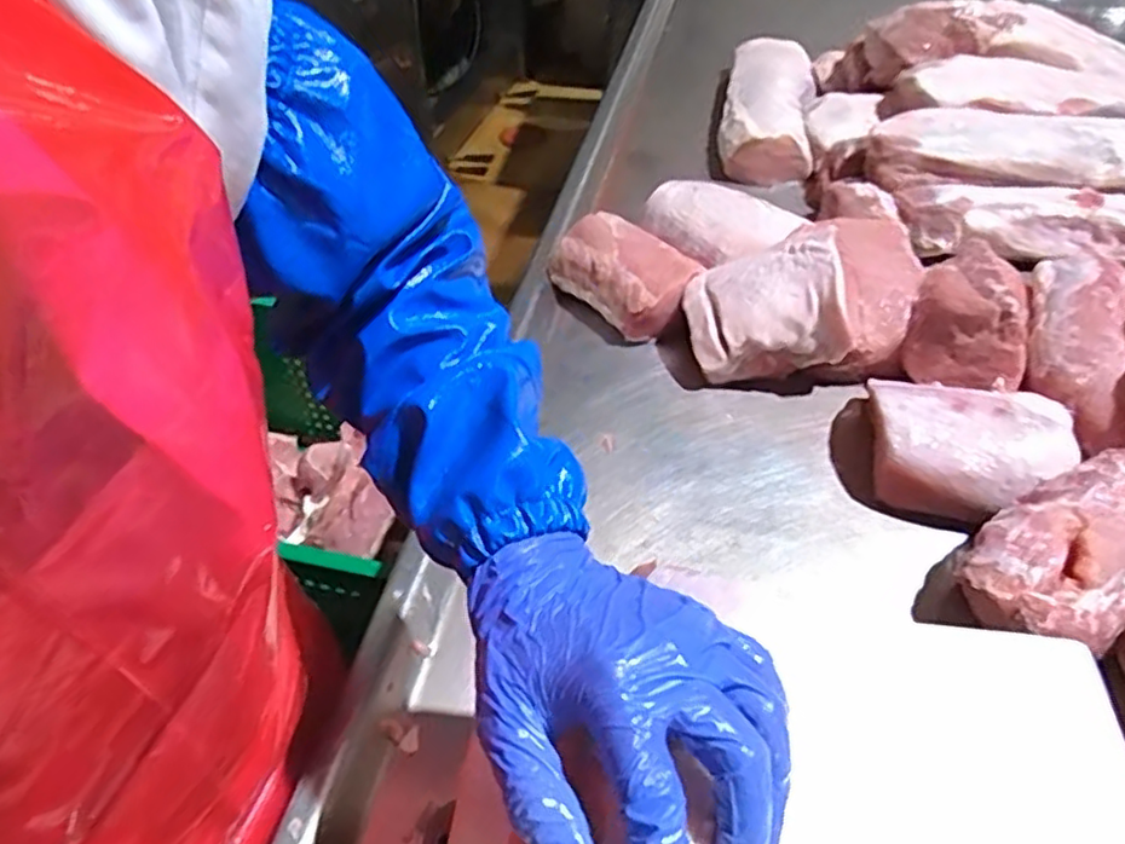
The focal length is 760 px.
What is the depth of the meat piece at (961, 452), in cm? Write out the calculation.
Endpoints: (874, 444), (1080, 462)
Real size ~ 17.0 cm
Apparent size = sqrt((1080 - 874)**2 + (462 - 444)**2) = 207 px
Depth = focal length * real size / apparent size = 760 * 17.0 / 207 = 62.4 cm
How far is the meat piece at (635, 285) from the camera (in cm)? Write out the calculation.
Endpoints: (559, 239), (676, 312)
Real size ~ 14.7 cm
Apparent size = sqrt((676 - 559)**2 + (312 - 239)**2) = 138 px
Depth = focal length * real size / apparent size = 760 * 14.7 / 138 = 81.0 cm
